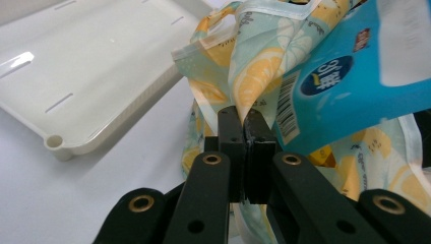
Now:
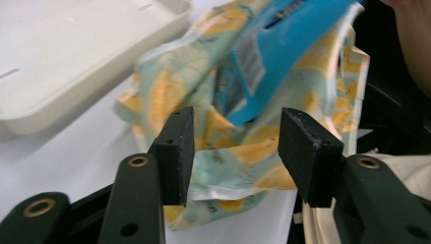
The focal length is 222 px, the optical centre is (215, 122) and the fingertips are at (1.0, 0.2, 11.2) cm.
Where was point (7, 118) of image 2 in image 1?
[76, 145]
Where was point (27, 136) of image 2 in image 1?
[84, 155]
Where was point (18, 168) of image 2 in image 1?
[78, 184]
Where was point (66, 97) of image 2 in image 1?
[120, 117]
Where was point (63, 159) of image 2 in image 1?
[113, 175]
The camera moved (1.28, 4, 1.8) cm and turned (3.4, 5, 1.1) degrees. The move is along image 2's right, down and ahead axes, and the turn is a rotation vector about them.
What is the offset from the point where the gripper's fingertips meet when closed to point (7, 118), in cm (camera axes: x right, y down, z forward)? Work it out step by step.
Match in image 1: (76, 145)
Lens distortion: small
With the camera's turn undone = (76, 145) rotated by (-3.4, -5, -1.1) degrees = (47, 163)
Parallax in y = 163 - 118 = 45 px
Pixels from centre = 163 - 122 = 41 px
Depth = (focal length * move down - pixels from centre * move ahead) / parallax = (222 * 4 - 41 * 1.8) / 45 = (888 - 73.8) / 45 = 814.2 / 45 = 18.1 cm
Right of the camera ~ -17.2 cm
Down from the camera ~ -0.3 cm
From the fingertips = (right, down, depth) - fingertips = (-17.2, -0.3, 18.1) - (1.0, 0.2, 11.2) = (-18.2, -0.5, 6.9) cm
Is that point where the fingertips would close? no
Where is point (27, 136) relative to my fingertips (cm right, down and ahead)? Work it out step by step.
Match in image 1: (84, 155)
Lens distortion: small
With the camera's turn undone = (84, 155) rotated by (-3.4, -5, -1.1) degrees = (56, 174)
Parallax in y = 174 - 136 = 38 px
Pixels from centre = 174 - 122 = 52 px
Depth = (focal length * move down - pixels from centre * move ahead) / parallax = (222 * 4 - 52 * 1.8) / 38 = (888 - 93.6) / 38 = 794.4 / 38 = 20.9 cm
Right of the camera ~ -17.9 cm
Down from the camera ~ 1.4 cm
From the fingertips = (right, down, depth) - fingertips = (-17.9, 1.4, 20.9) - (1.0, 0.2, 11.2) = (-18.9, 1.2, 9.7) cm
Is that point where the fingertips would close? no
